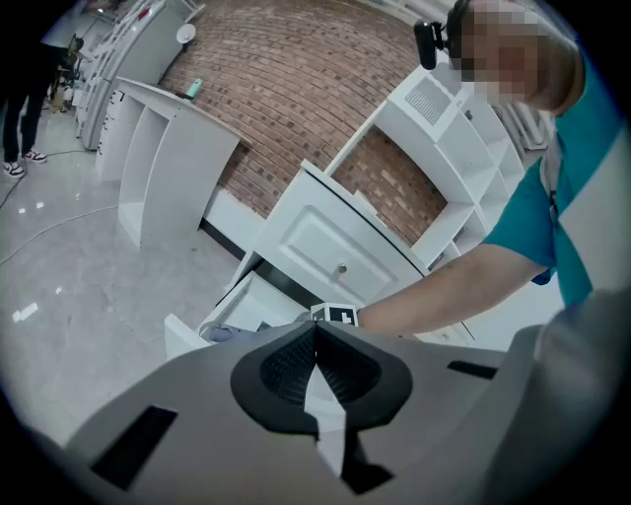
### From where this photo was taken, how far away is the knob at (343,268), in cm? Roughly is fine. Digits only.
32

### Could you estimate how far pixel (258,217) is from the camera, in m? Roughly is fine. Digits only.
1.00

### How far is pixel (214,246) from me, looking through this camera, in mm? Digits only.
978

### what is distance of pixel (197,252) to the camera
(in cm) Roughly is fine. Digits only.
82

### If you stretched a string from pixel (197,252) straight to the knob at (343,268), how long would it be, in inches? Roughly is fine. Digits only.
38

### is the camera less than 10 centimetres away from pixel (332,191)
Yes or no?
No

